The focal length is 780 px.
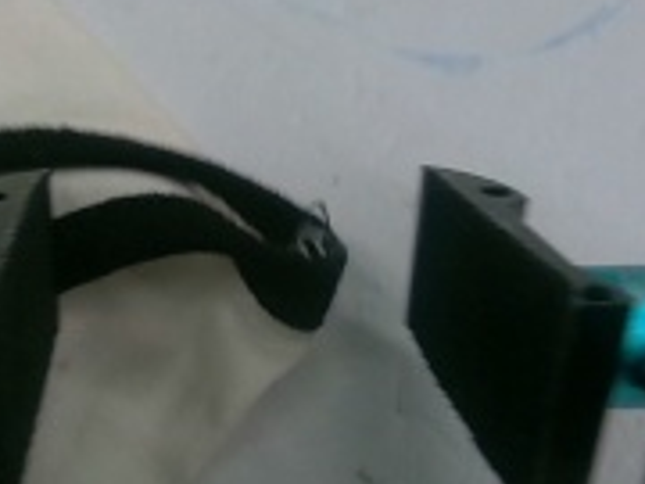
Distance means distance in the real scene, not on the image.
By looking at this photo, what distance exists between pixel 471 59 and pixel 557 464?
8.1cm

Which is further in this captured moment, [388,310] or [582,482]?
[388,310]

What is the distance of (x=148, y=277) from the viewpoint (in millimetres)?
96

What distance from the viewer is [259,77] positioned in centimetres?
13.5

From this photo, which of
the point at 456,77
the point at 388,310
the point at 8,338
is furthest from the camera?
the point at 456,77

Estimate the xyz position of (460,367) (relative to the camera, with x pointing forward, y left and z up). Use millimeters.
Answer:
(91, -15, -14)

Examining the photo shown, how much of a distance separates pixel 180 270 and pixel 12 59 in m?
0.06

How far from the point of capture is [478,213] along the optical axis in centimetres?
8.7

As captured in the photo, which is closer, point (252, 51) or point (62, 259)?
point (62, 259)

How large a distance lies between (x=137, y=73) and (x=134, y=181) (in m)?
0.04

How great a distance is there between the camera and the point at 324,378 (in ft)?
0.36

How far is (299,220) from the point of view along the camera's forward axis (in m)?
0.12

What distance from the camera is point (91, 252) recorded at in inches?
3.66

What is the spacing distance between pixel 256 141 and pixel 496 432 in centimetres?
6.3

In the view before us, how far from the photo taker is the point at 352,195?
12.6cm

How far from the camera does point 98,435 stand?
0.10 meters

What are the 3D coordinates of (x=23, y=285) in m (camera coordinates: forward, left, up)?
(0.076, 0.031, -0.004)

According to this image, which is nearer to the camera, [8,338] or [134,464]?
[8,338]

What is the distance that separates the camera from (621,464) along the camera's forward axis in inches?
4.16

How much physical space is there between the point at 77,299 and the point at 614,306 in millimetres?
58

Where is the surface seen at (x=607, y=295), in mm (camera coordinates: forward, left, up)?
(74, -24, -5)

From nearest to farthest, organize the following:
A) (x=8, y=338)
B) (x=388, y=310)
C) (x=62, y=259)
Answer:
1. (x=8, y=338)
2. (x=62, y=259)
3. (x=388, y=310)

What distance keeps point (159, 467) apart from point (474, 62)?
8.6cm
